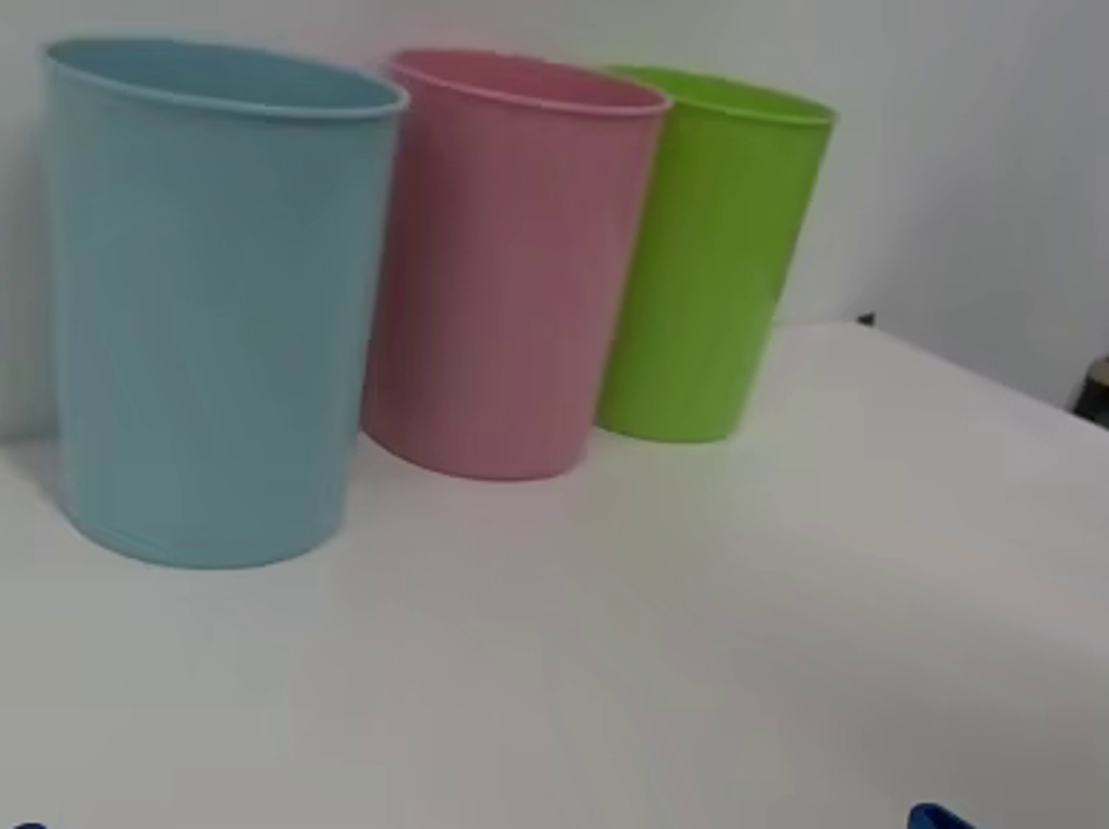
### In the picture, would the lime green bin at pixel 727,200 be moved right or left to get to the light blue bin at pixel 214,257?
left

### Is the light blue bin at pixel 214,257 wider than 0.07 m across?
Yes.

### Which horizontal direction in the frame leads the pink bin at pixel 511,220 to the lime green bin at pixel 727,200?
right

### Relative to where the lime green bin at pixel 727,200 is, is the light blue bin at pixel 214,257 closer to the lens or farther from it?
closer

